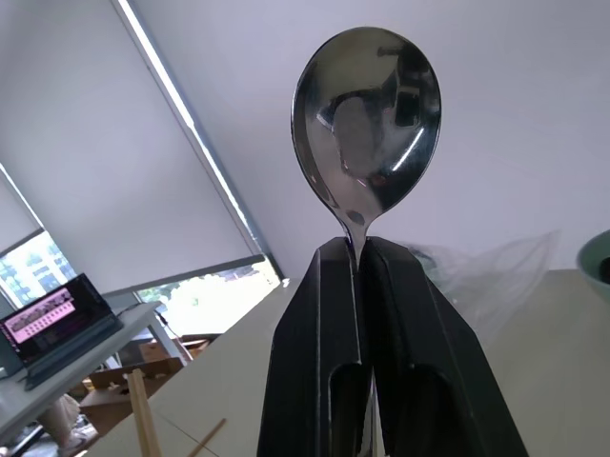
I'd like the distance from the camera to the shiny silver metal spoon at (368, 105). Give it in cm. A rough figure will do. ~11 centimeters.
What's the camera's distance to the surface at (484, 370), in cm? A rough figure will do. ~6 centimeters.
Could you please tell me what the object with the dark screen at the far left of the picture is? A laptop
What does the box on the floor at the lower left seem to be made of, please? Cardboard
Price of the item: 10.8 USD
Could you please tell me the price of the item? 10.8 USD
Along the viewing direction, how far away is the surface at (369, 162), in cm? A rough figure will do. ~11 centimeters.
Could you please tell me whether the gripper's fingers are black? Yes, the gripper's fingers are black.
